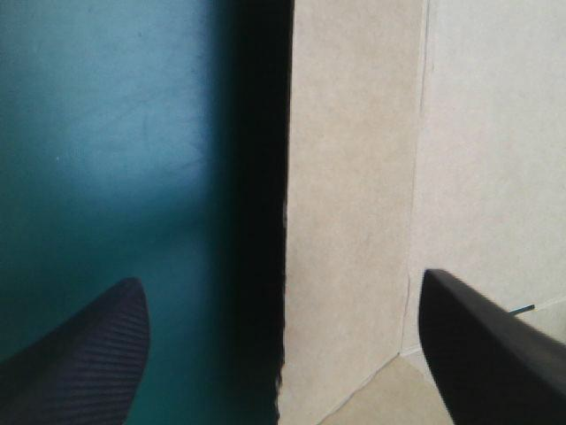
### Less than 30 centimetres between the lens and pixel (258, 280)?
Yep

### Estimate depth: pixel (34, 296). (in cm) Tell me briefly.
13.5 centimetres or so.

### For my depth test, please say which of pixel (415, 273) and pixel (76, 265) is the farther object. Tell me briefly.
Looks like pixel (415, 273).

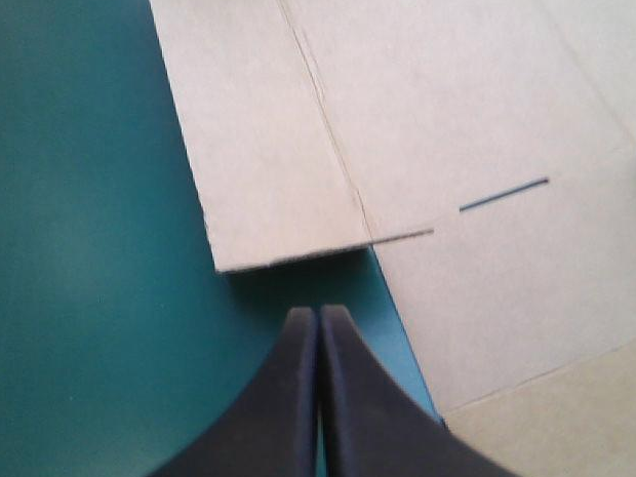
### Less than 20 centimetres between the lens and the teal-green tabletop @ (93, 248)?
Nope

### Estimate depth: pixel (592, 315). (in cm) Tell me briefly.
28.5 centimetres or so.

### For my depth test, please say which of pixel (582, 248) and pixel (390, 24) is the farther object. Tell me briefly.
Looks like pixel (390, 24).

